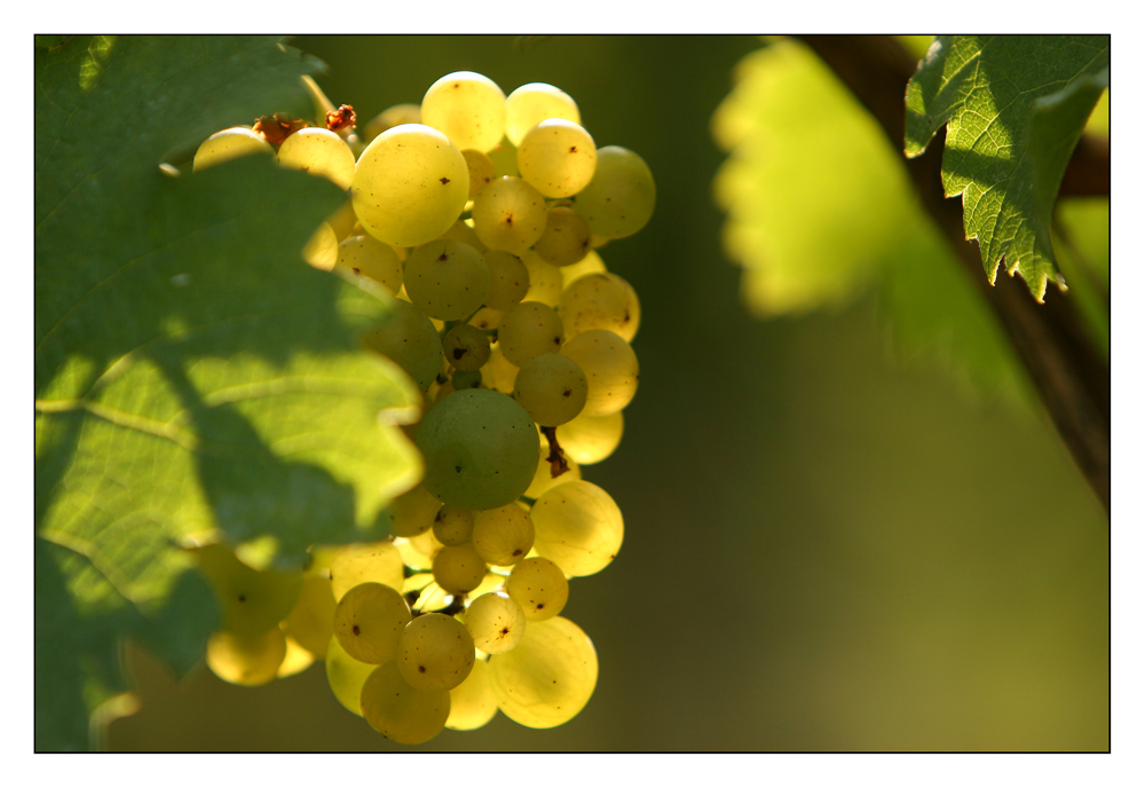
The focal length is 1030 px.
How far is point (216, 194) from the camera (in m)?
0.112
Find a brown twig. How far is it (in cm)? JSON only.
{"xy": [1011, 300], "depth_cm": 16.8}
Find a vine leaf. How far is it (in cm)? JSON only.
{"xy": [183, 357], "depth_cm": 10.9}
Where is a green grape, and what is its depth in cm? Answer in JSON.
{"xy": [478, 449], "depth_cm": 12.2}
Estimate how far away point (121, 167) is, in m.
0.118
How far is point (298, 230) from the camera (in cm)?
11.1
